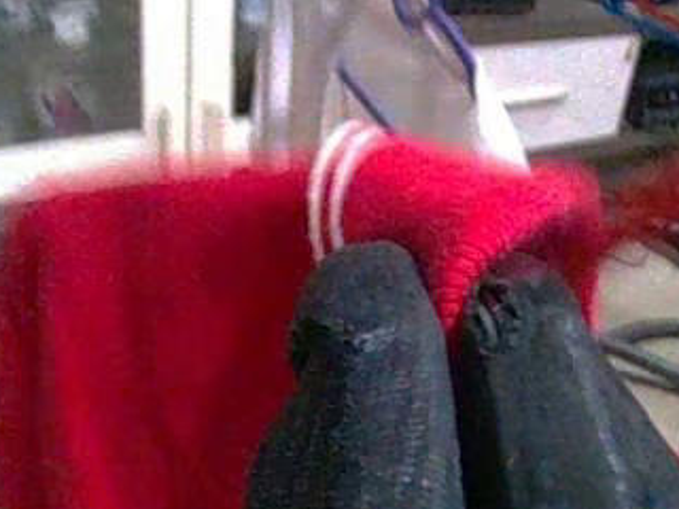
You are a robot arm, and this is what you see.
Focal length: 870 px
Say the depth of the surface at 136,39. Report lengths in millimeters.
roughly 1046 millimeters
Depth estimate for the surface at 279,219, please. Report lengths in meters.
roughly 0.127 meters
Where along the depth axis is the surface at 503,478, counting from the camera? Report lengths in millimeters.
roughly 64 millimeters
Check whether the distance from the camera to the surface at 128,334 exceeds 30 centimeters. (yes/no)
no
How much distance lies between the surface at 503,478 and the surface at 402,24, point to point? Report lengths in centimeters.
roughly 47.4 centimeters
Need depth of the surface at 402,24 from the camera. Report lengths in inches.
roughly 20.1 inches
